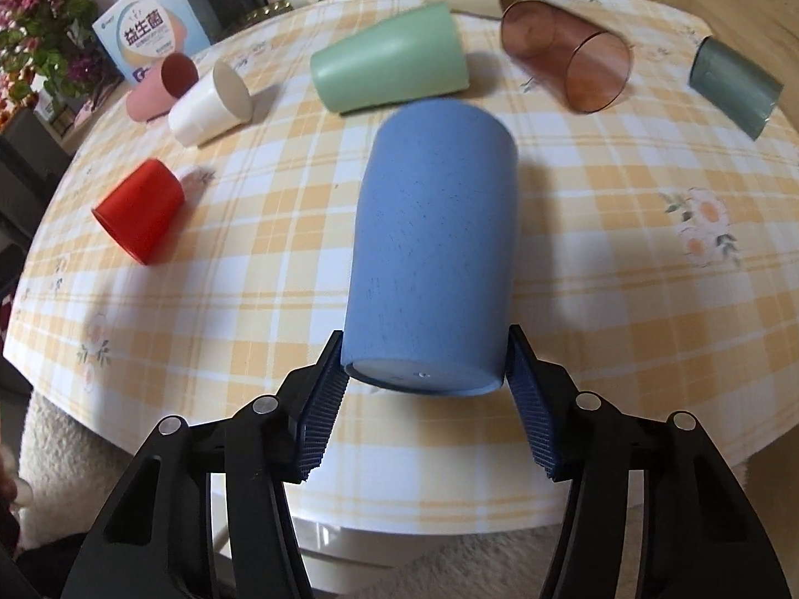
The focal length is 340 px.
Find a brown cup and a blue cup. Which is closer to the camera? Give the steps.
Brown cup: at (174, 74), depth ≈ 29.1 cm
Blue cup: at (437, 219), depth ≈ 10.3 cm
Comparison: 10.3 < 29.1
Closer: blue cup
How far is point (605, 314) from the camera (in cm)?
14.9
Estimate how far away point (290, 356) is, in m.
0.159
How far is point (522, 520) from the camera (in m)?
0.110
